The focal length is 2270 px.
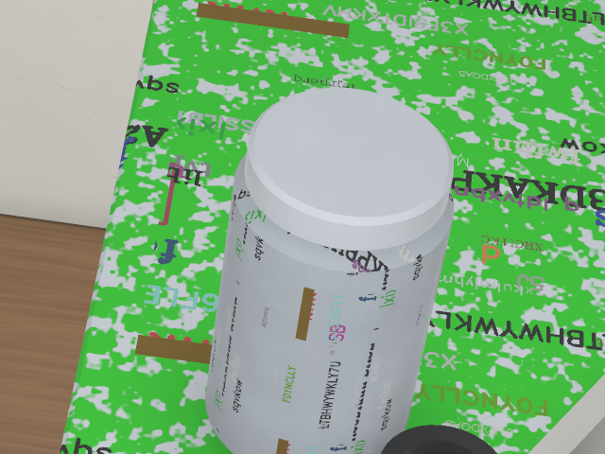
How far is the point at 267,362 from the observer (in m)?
0.779

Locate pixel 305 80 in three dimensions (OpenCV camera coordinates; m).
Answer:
(0.001, -0.064, 0.990)

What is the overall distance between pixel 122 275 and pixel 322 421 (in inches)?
5.25

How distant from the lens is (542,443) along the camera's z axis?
2.445ft

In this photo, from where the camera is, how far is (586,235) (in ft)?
3.075

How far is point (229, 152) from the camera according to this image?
0.948 meters

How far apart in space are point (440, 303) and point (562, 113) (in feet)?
0.457

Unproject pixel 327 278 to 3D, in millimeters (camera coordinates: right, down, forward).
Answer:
(8, 17, 744)

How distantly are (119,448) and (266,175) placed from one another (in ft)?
0.451

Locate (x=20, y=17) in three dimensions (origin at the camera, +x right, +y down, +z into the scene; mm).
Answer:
(-252, -187, 2026)

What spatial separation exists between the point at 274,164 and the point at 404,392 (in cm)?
10.8

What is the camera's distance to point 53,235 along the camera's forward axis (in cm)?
218.0

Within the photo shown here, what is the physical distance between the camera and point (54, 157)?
84.04 inches

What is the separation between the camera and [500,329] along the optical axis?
0.890 m

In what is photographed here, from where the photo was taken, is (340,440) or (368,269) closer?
(368,269)

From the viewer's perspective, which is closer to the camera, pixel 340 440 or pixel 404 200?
pixel 404 200

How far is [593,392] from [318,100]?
13.6 centimetres

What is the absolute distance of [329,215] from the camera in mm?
731

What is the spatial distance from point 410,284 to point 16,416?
4.233 feet

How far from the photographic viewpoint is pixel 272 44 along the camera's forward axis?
3.298 feet
